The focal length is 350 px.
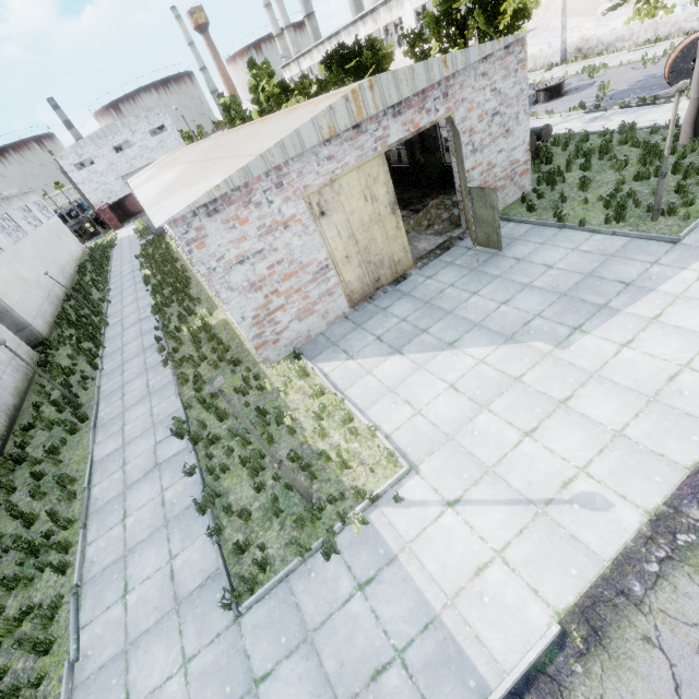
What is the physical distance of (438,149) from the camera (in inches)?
650

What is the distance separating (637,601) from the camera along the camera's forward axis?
176 inches

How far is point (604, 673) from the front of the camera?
412 centimetres

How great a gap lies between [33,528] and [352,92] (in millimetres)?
14390

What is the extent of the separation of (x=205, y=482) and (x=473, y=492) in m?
6.22

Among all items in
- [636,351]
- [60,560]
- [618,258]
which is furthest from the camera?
[618,258]

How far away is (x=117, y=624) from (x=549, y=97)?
3171 centimetres

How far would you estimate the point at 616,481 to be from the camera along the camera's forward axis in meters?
5.53

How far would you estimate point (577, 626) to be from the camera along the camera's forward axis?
177 inches

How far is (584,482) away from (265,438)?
21.3 feet

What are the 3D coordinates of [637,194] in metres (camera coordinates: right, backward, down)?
(9.24, -11.23, -4.96)

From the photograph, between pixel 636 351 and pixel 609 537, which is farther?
pixel 636 351

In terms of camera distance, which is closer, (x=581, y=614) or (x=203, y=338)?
(x=581, y=614)

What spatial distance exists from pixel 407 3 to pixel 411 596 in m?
51.5

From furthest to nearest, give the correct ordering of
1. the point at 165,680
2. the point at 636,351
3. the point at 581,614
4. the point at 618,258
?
the point at 618,258 > the point at 636,351 > the point at 165,680 > the point at 581,614

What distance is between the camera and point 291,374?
1059cm

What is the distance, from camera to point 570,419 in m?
6.52

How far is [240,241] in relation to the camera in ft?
30.5

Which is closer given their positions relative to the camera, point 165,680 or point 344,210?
point 165,680

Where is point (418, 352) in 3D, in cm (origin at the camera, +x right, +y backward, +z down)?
(185, -934, 7)

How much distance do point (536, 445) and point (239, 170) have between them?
880 centimetres

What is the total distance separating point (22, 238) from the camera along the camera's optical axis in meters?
28.9

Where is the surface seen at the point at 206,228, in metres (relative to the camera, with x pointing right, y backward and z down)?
(-3.58, -8.77, -3.03)
